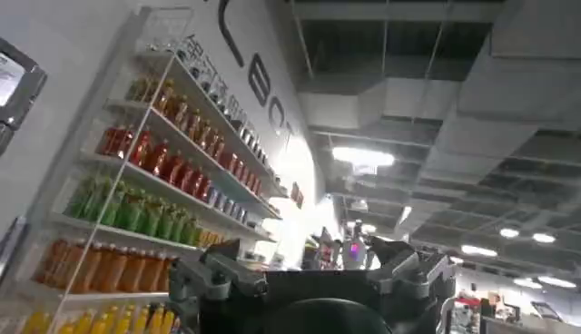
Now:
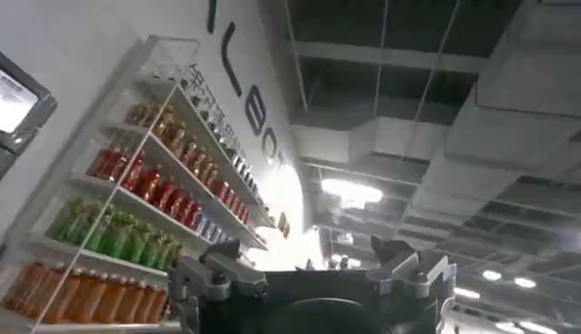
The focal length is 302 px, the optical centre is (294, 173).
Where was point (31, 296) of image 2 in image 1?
[58, 270]
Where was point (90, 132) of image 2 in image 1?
[93, 111]
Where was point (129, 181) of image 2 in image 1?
[137, 157]
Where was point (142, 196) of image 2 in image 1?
[152, 171]
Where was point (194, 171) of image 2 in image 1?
[201, 144]
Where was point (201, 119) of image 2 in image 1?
[203, 91]
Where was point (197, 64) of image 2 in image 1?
[195, 35]
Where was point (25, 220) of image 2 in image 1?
[43, 200]
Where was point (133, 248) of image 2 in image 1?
[148, 222]
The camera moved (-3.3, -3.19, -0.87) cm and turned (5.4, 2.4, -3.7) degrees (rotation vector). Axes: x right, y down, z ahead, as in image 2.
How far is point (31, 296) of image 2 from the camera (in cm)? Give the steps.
Match in image 1: (58, 270)
Lens distortion: small
Corrected for the turn = (58, 270) rotated by (-5.4, -2.4, 3.7) degrees = (21, 289)
Shift in x = 21 - 31 = -10 px
Pixels from centre = 21 - 294 = -273 px
Depth = (focal length * move right - pixels from centre * move ahead) / shift = (302 * (-3.3) - (-273) * (-0.87)) / (-10) = (-996.6 - 237.51) / (-10) = -1234.11 / (-10) = 123.4 cm
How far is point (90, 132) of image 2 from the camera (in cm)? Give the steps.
Match in image 1: (93, 111)
Lens distortion: small
Corrected for the turn = (93, 111) rotated by (-5.4, -2.4, 3.7) degrees = (81, 125)
Shift in x = 81 - 90 = -9 px, too small to triangulate
Depth ≈ 149.6 cm
